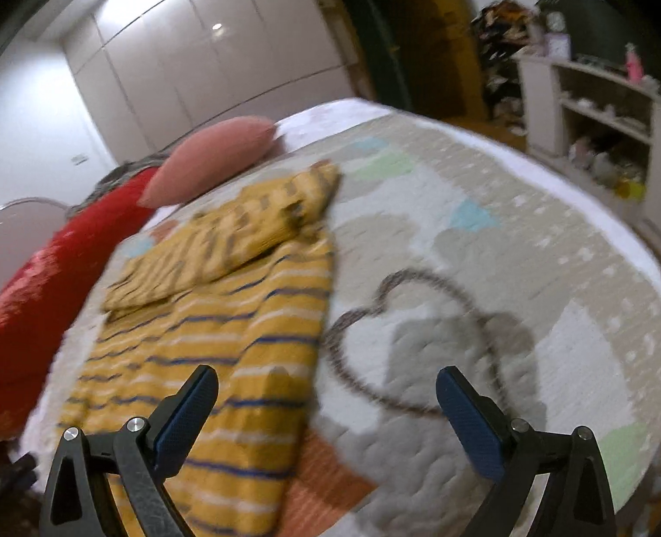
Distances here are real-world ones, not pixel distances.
The distance separating the point at [500, 338] and the point at [549, 341] is roughly 4 centimetres.
The point at [535, 328] is at a depth of 13 centimetres.
As the crow flies, the point at [183, 492] to the point at [304, 73] is 233 centimetres.
